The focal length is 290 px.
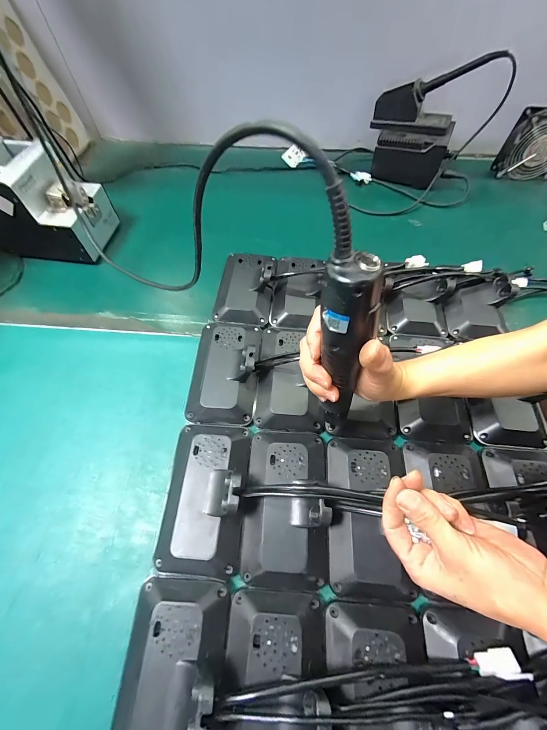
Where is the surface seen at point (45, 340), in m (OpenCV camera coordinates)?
(-0.352, -0.038, 0.446)

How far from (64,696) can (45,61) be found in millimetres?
1096

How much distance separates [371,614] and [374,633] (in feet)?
0.053

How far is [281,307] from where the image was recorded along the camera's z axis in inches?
18.16

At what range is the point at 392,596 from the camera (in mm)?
285

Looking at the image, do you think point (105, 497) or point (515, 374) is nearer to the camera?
point (515, 374)

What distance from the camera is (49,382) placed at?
0.409 meters

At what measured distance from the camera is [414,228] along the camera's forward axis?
0.602 meters

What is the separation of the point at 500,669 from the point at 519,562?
125mm

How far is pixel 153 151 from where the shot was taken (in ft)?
2.299

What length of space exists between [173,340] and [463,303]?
471 mm

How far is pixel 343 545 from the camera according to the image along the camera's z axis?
304 millimetres

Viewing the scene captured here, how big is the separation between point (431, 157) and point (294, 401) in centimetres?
60.7

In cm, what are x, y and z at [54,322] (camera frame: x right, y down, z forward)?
(-36.3, -7.0, 47.8)

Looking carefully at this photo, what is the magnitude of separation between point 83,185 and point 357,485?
2.137 ft

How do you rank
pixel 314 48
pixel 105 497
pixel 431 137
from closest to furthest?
pixel 105 497
pixel 314 48
pixel 431 137

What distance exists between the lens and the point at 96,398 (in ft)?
1.329

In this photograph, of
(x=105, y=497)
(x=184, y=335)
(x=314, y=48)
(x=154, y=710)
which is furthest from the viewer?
(x=314, y=48)

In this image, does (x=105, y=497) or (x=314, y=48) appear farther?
(x=314, y=48)

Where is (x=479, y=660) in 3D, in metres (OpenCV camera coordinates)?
(0.177, 0.254, 0.248)

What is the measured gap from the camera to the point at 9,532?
0.329 m

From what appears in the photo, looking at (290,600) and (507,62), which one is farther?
(507,62)

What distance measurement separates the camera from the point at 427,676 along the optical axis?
251 millimetres
